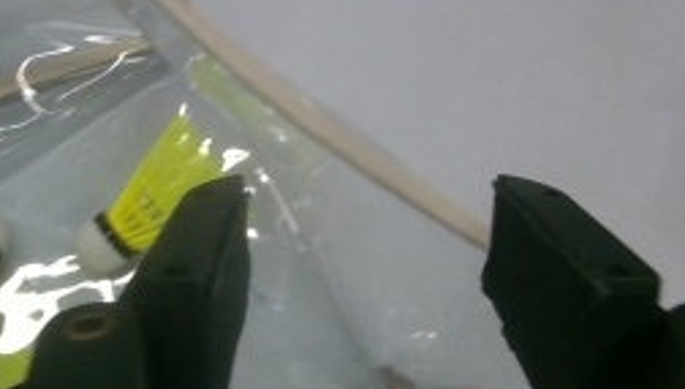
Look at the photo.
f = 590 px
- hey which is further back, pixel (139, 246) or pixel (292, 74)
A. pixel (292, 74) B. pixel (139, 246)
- A
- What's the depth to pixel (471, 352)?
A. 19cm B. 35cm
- B
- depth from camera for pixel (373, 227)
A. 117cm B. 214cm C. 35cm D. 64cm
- C
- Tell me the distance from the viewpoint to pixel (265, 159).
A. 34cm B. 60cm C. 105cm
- A
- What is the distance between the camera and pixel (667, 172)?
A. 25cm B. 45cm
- B
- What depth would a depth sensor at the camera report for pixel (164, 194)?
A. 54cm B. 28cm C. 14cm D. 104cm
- B
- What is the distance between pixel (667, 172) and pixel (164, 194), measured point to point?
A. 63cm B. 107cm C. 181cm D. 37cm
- D
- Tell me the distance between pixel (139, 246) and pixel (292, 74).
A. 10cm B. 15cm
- B
